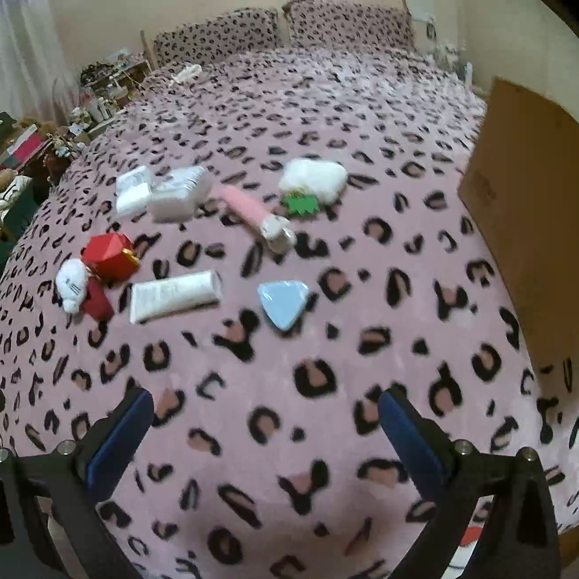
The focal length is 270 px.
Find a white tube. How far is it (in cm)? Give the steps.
Pixel: (157, 298)
Opposite edges: (169, 278), (178, 311)
Size in the image = sqrt((178 - 169)^2 + (311 - 278)^2) = 34 px
Physical size: about 3.4 cm
Depth = focal length * physical size / size in the image = 270 * 3.4 / 34 = 27.0 cm
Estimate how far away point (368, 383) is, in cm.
19.9
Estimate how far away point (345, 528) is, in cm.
15.1
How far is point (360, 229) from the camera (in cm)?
25.7
